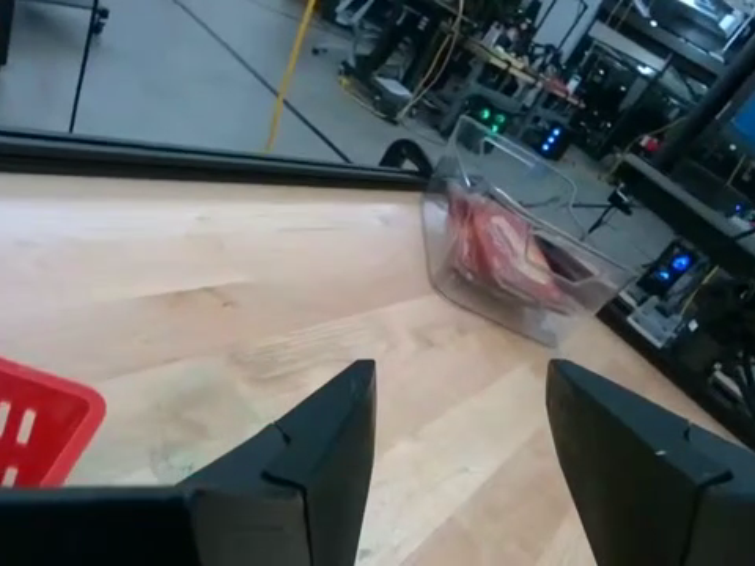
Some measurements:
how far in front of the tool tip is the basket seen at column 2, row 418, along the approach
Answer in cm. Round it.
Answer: 3 centimeters
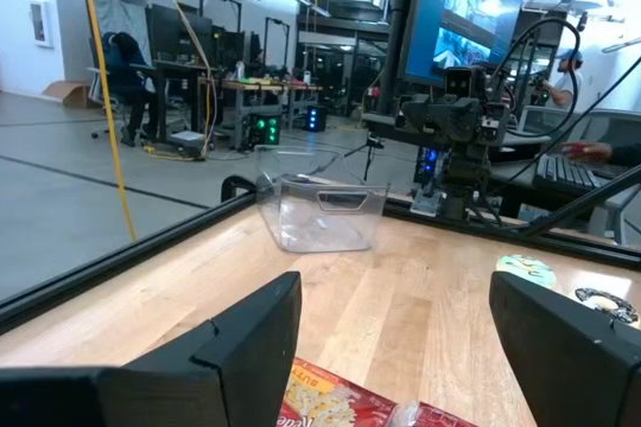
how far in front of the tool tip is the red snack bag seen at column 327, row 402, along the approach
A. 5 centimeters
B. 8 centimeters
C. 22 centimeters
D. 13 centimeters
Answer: D
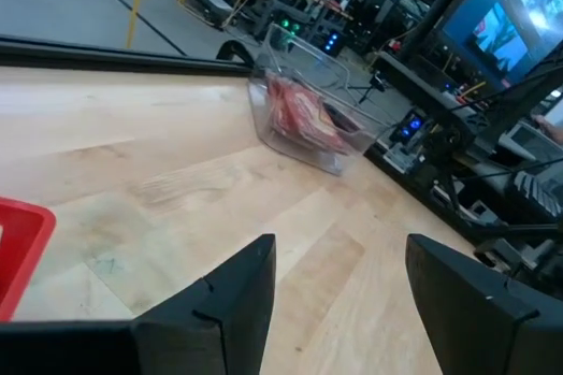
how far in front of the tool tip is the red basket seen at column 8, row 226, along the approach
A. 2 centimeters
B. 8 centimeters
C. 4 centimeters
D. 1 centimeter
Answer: C
